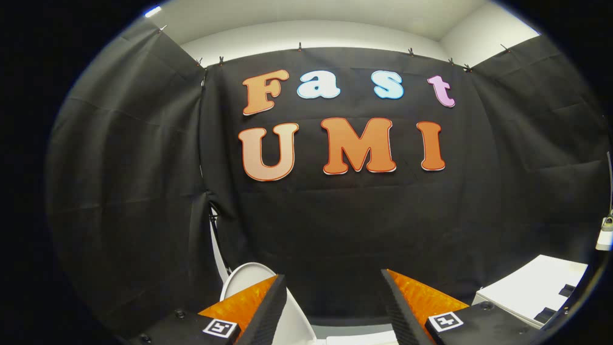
Please compute the straight-line distance between the spot at (364, 115) and the spot at (272, 139). (in mm) No need to be exact.
553

What's the z-distance of the spot at (290, 67) from the camera, in mm? No need to be exact.
1191

Give me the depth of the spot at (483, 158). (in mm) No need to be exact.
973

Let me know the depth of the spot at (328, 199). (in mm) No need to be exact.
1058

What's the range from the camera to the spot at (357, 290), in mm? No need to be exact.
1024

What's the depth of the spot at (493, 251) in this frame, in mm? No need to be exact.
833

From where this photo was taken, how far away is the spot at (364, 115), in mm? No need to be exact.
1094

